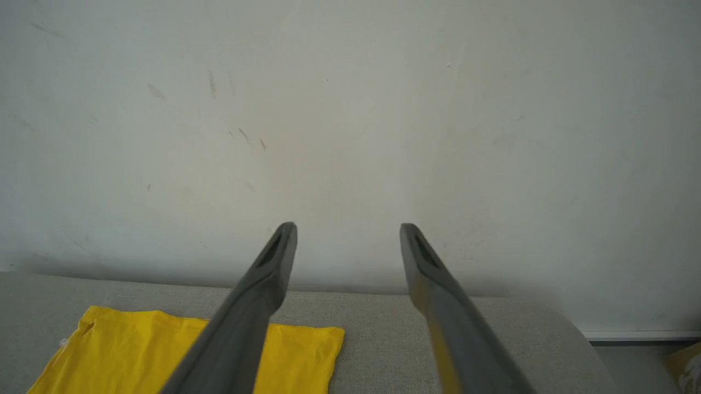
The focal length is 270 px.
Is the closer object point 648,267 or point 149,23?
point 149,23

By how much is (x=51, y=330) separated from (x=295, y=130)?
424 millimetres

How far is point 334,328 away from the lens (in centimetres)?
33.9

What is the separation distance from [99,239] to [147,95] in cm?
35.0

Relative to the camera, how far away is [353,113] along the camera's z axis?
270 mm

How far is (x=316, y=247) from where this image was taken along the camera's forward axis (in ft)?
1.37

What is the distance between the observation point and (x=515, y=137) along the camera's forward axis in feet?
0.90

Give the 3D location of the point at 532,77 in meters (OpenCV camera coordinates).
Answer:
(0.163, -0.104, 0.235)

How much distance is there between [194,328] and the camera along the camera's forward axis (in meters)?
0.34

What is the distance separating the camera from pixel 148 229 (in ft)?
1.39

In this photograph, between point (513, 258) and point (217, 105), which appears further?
point (513, 258)

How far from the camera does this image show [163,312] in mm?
352

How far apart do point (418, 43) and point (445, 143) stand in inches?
4.04

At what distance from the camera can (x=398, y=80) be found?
246mm

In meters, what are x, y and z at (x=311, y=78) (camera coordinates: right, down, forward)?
(-0.034, -0.109, 0.251)

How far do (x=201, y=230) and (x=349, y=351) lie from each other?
279 mm

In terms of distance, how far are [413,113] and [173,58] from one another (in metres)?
0.23

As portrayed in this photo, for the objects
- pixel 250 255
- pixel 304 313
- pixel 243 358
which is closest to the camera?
pixel 243 358

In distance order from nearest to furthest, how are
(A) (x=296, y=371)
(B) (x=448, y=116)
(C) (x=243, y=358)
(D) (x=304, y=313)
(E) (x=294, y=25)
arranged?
(C) (x=243, y=358) → (E) (x=294, y=25) → (B) (x=448, y=116) → (A) (x=296, y=371) → (D) (x=304, y=313)

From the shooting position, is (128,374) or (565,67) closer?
(565,67)

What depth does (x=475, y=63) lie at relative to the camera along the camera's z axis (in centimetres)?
23.2

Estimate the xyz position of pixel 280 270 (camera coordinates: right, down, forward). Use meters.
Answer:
(-0.021, 0.023, 0.083)

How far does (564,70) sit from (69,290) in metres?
0.69
